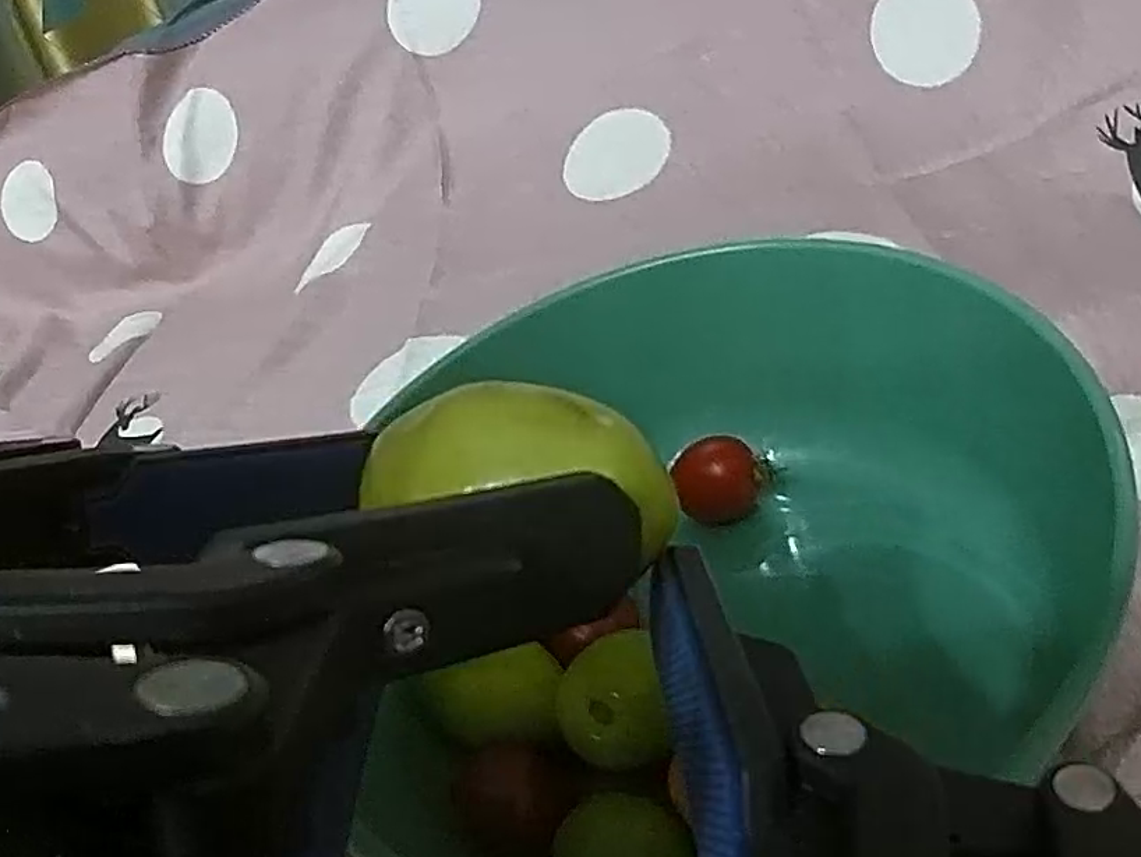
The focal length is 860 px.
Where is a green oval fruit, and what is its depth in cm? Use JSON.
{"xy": [613, 718], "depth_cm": 18.3}
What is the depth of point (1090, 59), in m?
0.36
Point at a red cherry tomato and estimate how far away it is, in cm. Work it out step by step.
Position in the image: (721, 478)
Opposite edges: (707, 437), (732, 523)
Span in the image = sqrt((732 - 707)^2 + (523 - 437)^2) = 90 px
True span ≈ 2.9 cm
Distance from the camera = focal length * true span / span in the image = 860 * 2.9 / 90 = 27.7 cm
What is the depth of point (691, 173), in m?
0.47
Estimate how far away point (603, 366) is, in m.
0.28
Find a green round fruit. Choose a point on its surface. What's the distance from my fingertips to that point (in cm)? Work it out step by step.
Where the fingertips would meet: pixel (538, 590), depth ≈ 12.9 cm
Green round fruit: pixel (490, 433), depth ≈ 11.6 cm
Ahead = object depth - fingertip depth = 11.6 - 12.9 = -1.3 cm
Right of the fingertips ≈ -0.7 cm
Down from the fingertips ≈ -2.6 cm
Straight-line distance = sqrt(ahead^2 + right^2 + down^2) = sqrt((-1.3)^2 + (-0.7)^2 + (-2.6)^2) = 3.0 cm
